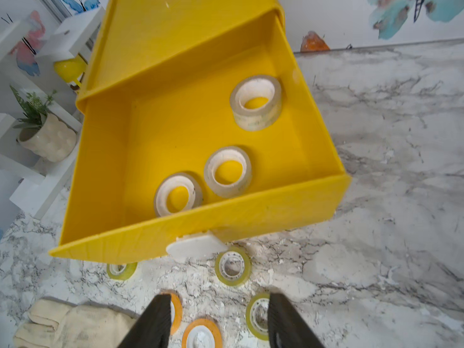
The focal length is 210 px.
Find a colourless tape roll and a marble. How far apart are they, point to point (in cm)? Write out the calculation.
Colourless tape roll: pixel (260, 85), depth ≈ 19.3 cm
Marble: pixel (395, 277), depth ≈ 23.8 cm
Offset across the image ≈ 24.2 cm
Depth offset = 23.8 - 19.3 = 4.5 cm
Straight-line distance = √(offset across the image² + depth offset²) = √(24.2² + 4.5²) = 24.6 cm
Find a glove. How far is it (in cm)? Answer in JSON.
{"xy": [71, 337], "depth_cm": 33.0}
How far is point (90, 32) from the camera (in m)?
0.492
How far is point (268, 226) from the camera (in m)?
0.144
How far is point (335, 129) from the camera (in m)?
0.340
